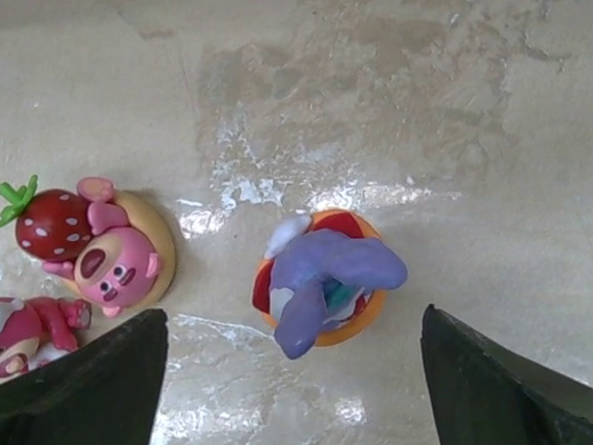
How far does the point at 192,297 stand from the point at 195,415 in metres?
0.06

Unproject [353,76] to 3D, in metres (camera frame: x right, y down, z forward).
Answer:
(0.026, -0.065, 0.241)

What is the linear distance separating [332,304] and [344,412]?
0.09m

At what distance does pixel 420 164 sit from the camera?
0.762 feet

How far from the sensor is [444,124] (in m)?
0.23

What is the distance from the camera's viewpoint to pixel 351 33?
0.797ft

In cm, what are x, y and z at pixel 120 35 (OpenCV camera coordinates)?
(-8.7, -9.3, 26.5)

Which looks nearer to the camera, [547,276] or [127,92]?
[547,276]

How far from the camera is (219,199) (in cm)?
24.9

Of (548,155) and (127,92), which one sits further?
(127,92)

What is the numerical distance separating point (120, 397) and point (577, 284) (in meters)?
0.19

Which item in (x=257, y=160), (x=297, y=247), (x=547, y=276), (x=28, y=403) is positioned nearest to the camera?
(x=28, y=403)

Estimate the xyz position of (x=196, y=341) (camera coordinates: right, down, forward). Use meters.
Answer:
(-0.047, 0.057, 0.245)

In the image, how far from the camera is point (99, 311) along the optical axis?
25.6cm

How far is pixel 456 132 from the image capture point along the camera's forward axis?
23.0cm

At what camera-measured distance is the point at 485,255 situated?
0.735 ft

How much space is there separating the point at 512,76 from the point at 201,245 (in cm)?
15.7

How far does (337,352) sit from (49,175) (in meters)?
0.17

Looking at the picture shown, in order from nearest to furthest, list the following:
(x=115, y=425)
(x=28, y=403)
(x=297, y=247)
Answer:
(x=28, y=403) < (x=115, y=425) < (x=297, y=247)

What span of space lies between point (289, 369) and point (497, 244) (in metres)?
0.11

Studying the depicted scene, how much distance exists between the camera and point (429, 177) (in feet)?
0.76

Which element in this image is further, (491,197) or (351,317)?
(491,197)

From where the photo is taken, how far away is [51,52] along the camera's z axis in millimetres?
272
